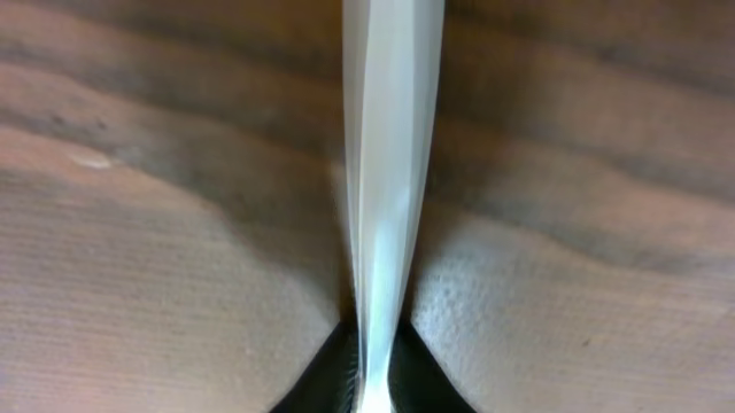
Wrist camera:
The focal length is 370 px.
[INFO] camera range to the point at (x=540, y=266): 8.1 cm.
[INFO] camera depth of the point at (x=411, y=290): 8.6 cm.
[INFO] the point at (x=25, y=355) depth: 10.6 cm.
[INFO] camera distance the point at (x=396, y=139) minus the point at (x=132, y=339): -3.8 cm.
